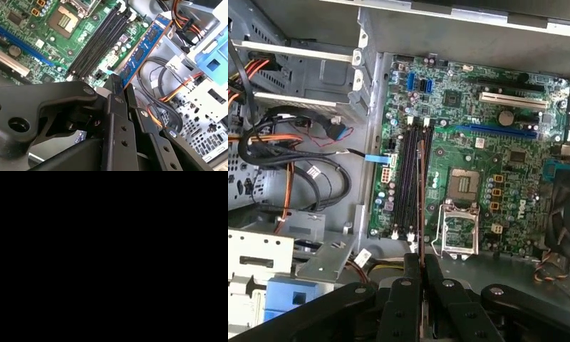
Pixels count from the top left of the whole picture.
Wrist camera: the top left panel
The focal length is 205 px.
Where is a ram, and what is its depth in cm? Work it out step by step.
Pixel: (145, 48)
Opposite edges: (123, 80), (165, 17)
Apparent size = sqrt((165 - 123)^2 + (80 - 17)^2) = 76 px
Physical size ≈ 5.3 cm
Distance = focal length * physical size / apparent size = 205 * 5.3 / 76 = 14.3 cm
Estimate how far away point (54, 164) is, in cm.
6.7
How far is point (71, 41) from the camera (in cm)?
35.5
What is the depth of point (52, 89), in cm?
9.7
